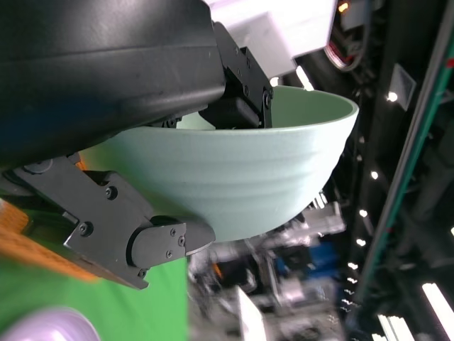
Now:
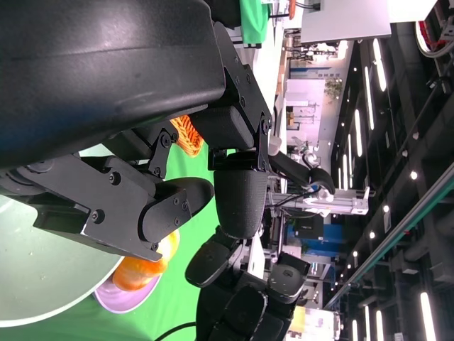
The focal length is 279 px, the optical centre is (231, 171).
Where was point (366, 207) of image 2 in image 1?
[341, 222]
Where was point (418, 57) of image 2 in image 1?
[337, 74]
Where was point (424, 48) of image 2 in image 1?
[340, 65]
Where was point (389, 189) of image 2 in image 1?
[358, 193]
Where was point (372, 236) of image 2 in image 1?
[361, 244]
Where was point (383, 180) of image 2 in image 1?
[350, 187]
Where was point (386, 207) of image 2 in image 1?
[361, 211]
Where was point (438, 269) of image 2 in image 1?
[430, 256]
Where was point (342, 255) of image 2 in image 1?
[341, 270]
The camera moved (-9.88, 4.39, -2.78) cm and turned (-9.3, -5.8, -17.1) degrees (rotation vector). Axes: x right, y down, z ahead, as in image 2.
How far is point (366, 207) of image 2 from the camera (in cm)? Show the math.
Match in image 1: (341, 222)
Lens distortion: small
Corrected for the turn = (341, 222) rotated by (9.3, 5.8, 17.1) degrees = (357, 213)
Parallax in x = 357 - 366 = -9 px, too small to triangulate
Depth ~ 248.8 cm
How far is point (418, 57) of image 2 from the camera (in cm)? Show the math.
Match in image 1: (337, 74)
Lens distortion: small
Corrected for the turn = (337, 74) rotated by (9.3, 5.8, 17.1) degrees = (413, 59)
Parallax in x = 413 - 418 = -5 px, too small to triangulate
Depth ~ 440.9 cm
